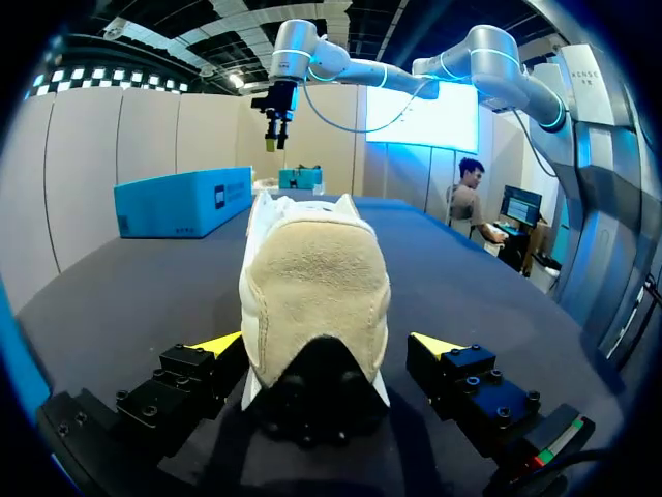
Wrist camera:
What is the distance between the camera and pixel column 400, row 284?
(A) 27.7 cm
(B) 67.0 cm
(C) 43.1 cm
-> (A)
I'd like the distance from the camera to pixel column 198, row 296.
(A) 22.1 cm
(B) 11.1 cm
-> (A)
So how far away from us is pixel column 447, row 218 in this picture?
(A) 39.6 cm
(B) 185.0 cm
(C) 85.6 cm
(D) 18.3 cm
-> (B)
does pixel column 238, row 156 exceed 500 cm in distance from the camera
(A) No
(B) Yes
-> (A)
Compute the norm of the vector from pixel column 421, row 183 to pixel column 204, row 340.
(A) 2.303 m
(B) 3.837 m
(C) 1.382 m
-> (A)
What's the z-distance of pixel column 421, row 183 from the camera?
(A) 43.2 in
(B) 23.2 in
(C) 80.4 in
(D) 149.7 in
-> (C)
